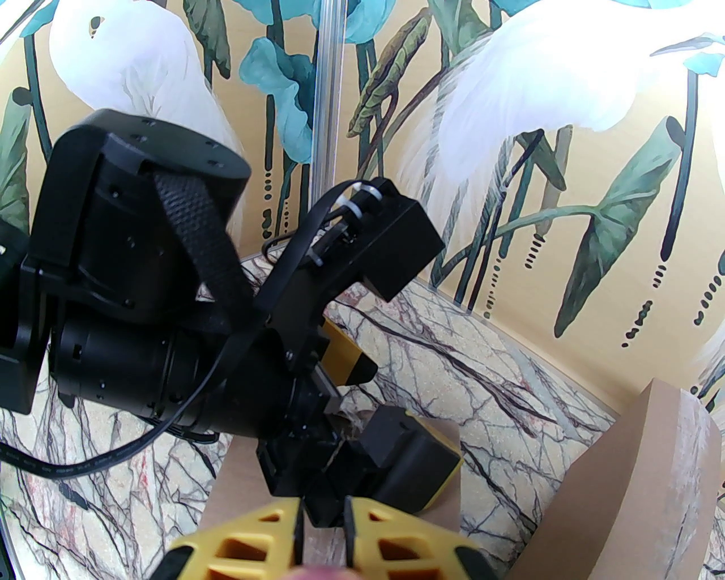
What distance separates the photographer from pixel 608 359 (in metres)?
0.417

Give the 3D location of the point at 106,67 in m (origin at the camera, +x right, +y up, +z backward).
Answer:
(-0.307, 0.315, -0.383)

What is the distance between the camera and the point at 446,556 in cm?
6.1

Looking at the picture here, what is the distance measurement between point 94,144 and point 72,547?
0.377m

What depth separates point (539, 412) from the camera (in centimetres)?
41.3

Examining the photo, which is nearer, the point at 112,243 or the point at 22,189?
the point at 112,243

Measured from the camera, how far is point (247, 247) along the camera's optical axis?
73.5 cm

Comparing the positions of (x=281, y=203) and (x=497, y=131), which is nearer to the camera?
(x=497, y=131)

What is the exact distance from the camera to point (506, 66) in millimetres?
390

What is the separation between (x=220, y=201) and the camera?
11.3 centimetres

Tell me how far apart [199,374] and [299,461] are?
0.185ft

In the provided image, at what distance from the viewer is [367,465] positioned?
0.471 ft

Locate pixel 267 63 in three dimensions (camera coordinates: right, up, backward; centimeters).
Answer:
(-10.0, 38.9, -54.8)

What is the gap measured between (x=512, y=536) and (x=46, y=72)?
30.90 inches

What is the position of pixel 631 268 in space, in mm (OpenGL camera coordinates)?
(389, 32, -357)

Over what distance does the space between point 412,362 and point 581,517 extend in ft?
1.014

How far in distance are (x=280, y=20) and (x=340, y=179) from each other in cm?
33.9

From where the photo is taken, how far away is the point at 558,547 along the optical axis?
0.194 m

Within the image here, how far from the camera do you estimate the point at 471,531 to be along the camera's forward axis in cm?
29.5

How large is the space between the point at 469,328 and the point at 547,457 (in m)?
0.235

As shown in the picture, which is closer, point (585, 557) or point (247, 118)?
point (585, 557)

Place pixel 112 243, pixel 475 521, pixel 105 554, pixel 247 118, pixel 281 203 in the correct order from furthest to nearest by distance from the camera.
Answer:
pixel 281 203
pixel 247 118
pixel 475 521
pixel 105 554
pixel 112 243

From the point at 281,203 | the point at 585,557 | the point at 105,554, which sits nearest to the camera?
the point at 585,557
